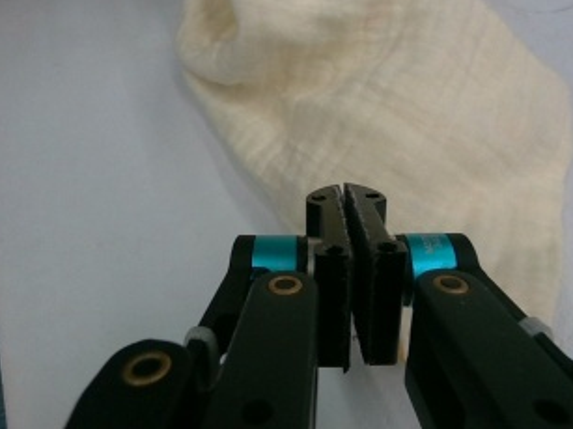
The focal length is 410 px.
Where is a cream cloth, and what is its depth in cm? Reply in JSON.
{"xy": [370, 84], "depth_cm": 16.0}
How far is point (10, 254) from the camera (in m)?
0.15
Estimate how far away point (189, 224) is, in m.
0.15
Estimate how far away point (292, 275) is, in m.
0.07
